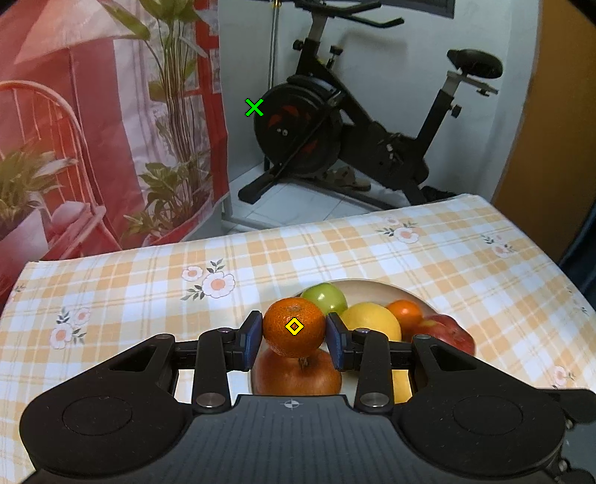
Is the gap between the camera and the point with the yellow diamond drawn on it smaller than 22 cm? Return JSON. {"answer": true}
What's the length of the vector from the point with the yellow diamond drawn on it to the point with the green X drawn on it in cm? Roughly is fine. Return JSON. {"answer_cm": 144}
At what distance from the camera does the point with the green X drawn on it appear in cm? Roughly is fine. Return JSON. {"answer_cm": 133}
